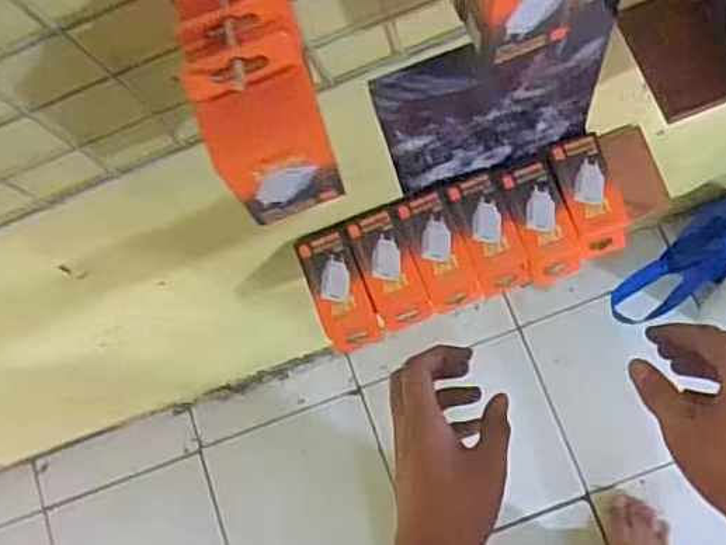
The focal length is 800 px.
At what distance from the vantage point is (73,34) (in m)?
0.441

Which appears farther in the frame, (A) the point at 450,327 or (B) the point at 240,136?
(A) the point at 450,327

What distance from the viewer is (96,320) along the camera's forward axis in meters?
1.085

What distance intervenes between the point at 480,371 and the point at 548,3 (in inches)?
39.93

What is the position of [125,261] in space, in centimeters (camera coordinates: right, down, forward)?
(-22.2, -1.0, 75.4)

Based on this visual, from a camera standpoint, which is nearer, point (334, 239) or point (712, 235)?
point (334, 239)

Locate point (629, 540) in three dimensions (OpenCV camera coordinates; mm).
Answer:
(422, 423, 1245)

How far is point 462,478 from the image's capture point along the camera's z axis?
0.474 m

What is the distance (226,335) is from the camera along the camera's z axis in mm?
1369

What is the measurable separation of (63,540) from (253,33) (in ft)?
3.980

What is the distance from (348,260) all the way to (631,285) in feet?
1.991

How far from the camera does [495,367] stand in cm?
137.1

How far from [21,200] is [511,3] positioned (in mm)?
383

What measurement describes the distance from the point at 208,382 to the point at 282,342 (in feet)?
0.475

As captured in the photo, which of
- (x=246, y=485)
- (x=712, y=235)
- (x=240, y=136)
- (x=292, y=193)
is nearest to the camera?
(x=240, y=136)

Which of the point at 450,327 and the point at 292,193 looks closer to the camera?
the point at 292,193

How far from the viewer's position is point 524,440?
134.3 cm

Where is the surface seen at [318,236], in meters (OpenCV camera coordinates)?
(-0.048, -0.038, 0.846)

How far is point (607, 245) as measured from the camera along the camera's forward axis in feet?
2.768

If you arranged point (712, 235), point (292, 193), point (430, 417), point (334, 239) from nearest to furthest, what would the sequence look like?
1. point (292, 193)
2. point (430, 417)
3. point (334, 239)
4. point (712, 235)

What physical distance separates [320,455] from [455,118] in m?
0.812

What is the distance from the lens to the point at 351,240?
0.840m

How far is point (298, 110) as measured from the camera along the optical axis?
1.337 feet
